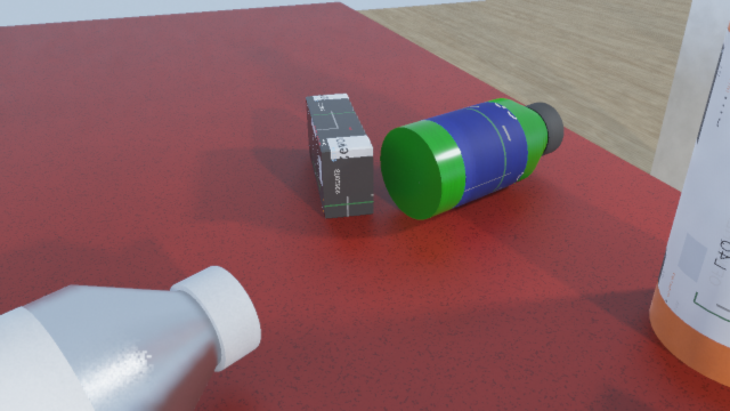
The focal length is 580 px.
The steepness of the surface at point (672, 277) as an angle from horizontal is 90 deg.
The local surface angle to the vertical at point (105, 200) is 90 deg.
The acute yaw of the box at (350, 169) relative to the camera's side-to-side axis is 80 deg.
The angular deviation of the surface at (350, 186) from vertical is 0 deg.
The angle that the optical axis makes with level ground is 29 deg.
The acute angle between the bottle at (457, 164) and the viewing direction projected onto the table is 54 deg.
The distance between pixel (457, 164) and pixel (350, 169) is 5 cm.
